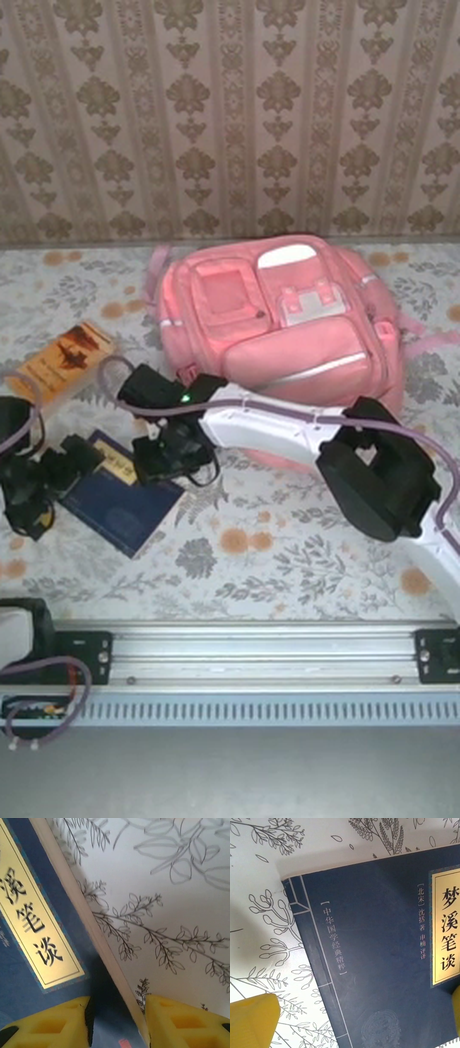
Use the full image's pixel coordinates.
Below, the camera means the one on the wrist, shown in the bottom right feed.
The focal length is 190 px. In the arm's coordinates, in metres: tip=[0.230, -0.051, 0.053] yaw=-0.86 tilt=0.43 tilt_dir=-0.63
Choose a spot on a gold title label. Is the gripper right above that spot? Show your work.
Gold title label: pixel (450, 926)
Spot straight below the gripper: (352, 969)
Error right in the image ~ 0.075 m
Error up in the image ~ 0.018 m
Image right, in the arm's axes = (cos(yaw), sin(yaw)) = (cos(-0.86), sin(-0.86)) = (0.652, -0.758)
Image up, in the arm's axes = (-sin(yaw), cos(yaw)) = (0.758, 0.652)
Move = error right * image right + error up * image up = 0.075 * (0.652, -0.758) + 0.018 * (0.758, 0.652) = (0.063, -0.045) m
Goal = tip + move = (0.230, -0.051) + (0.063, -0.045) = (0.293, -0.096) m
Distance to move = sqrt(0.063**2 + (-0.045)**2) = 0.077 m
Lined up (within 0.02 m)? 0.077 >= 0.02, so no
